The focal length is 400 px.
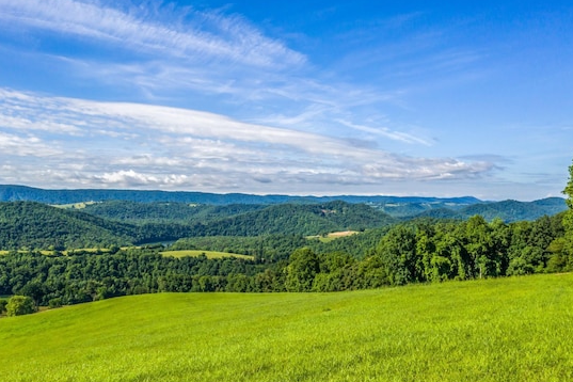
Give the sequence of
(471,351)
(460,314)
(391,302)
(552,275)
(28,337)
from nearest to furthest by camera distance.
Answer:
1. (471,351)
2. (460,314)
3. (391,302)
4. (552,275)
5. (28,337)

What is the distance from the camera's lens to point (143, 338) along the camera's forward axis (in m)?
27.4

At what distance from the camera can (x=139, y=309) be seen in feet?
184

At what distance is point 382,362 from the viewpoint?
37.3ft

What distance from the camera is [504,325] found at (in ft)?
49.0

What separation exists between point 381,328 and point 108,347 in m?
15.9

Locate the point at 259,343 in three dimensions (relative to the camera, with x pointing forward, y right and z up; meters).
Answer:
(15.82, -1.09, -6.10)

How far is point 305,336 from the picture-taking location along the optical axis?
1646cm

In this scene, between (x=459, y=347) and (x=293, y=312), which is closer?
(x=459, y=347)

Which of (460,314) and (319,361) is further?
(460,314)

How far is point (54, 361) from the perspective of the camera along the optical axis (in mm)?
19851

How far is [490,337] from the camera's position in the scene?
43.5 ft

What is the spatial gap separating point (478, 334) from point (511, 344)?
1541 mm

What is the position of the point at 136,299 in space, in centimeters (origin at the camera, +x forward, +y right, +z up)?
(6627, -2556, -1842)

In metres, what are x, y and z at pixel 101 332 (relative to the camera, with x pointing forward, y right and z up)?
(40.18, -19.09, -14.64)

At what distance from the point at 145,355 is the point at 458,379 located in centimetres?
1185

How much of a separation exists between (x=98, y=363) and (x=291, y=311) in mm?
20151

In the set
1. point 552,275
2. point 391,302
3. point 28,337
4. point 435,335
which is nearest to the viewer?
point 435,335

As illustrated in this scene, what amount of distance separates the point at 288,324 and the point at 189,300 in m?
44.0

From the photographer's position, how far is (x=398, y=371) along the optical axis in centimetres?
1035

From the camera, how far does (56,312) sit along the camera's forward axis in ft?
194

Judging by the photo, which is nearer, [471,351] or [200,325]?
[471,351]

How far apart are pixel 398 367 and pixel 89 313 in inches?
2297
